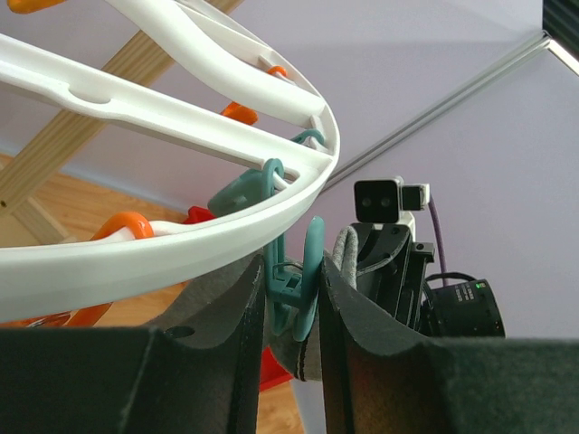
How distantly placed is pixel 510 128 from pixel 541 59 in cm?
17.6

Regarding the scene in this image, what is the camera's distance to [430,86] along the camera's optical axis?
87.1 cm

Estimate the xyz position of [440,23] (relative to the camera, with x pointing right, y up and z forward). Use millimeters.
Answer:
(297, 403, 719)

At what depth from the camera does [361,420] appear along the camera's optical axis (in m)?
0.066

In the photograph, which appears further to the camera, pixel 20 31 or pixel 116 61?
pixel 20 31

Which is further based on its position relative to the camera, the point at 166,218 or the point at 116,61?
the point at 166,218

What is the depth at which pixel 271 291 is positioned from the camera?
141mm

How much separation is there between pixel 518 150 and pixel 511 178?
6.9 centimetres

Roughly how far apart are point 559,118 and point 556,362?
0.969 meters

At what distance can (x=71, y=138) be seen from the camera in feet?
1.551

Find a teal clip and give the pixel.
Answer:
(306, 262)

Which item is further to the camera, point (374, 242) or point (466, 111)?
point (466, 111)

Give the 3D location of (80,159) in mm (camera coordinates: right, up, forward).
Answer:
(-432, 121, 703)

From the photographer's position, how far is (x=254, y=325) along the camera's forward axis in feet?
0.326

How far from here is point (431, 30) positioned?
0.726m

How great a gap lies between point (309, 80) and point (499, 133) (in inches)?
19.01

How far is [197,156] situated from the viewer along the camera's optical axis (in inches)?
31.98

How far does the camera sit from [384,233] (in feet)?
0.945
